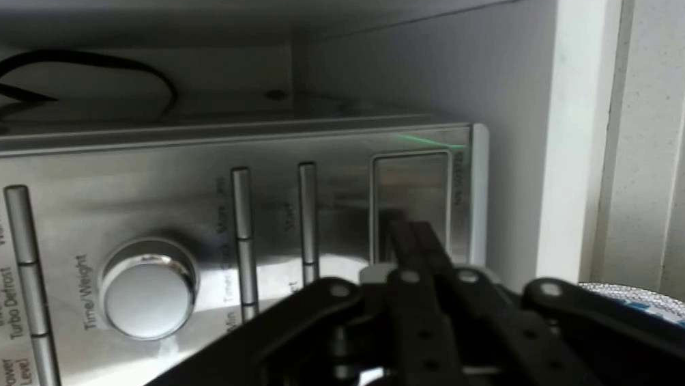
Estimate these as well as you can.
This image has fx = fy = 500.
1. Which sits in front relative to the camera, the round knob near x=148, y=298 or the Start button near x=308, y=212? Tell me briefly.
The round knob is closest.
2. Find the distance between the rectangular button near x=413, y=182 and the camera. Use inches. Tell me briefly.
Roughly 6.9 inches.
3. In terms of depth, which comes first from the camera: the spot at pixel x=520, y=333 or the spot at pixel x=456, y=158? Tell me briefly.
Pretty sure it's the spot at pixel x=520, y=333.
